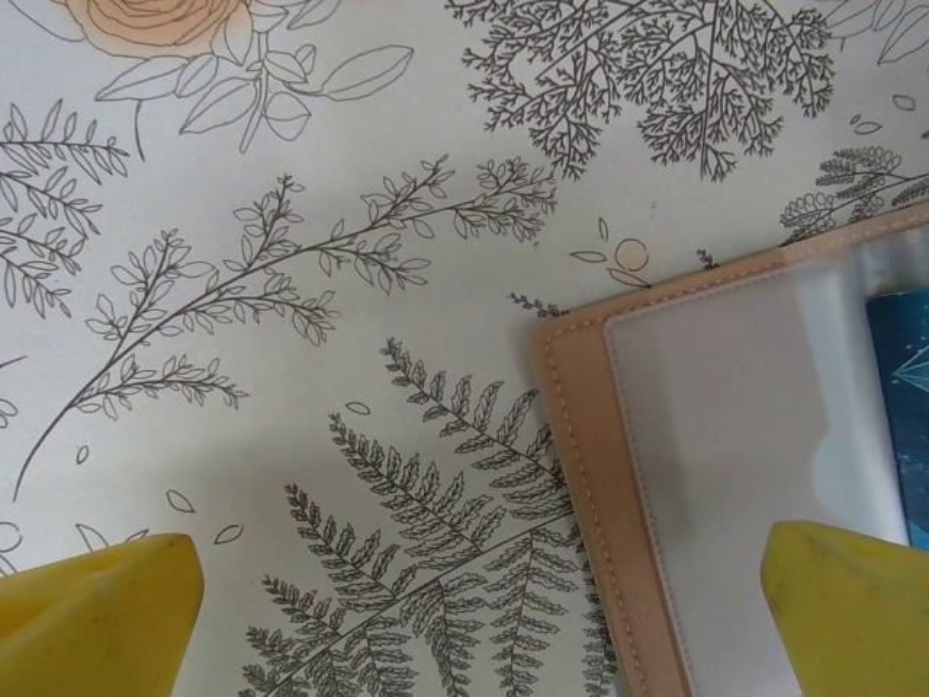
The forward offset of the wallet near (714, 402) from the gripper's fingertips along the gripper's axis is 41mm.
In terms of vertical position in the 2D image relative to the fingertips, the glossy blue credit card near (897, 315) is further up.
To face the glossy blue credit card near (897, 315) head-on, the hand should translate 92mm to the right and 25mm up.
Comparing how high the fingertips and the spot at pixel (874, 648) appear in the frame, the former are higher.
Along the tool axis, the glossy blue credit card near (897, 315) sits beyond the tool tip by 44mm.
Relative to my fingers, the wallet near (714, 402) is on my right.
